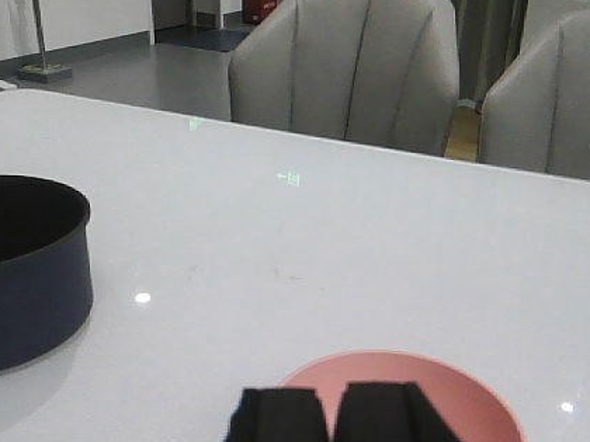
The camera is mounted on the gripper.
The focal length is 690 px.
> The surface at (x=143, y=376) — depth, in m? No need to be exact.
0.48
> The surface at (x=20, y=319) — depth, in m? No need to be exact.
0.47
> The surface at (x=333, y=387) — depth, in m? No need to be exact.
0.40
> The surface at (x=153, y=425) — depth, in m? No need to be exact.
0.43
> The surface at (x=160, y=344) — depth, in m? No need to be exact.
0.51
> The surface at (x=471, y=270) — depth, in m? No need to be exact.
0.64
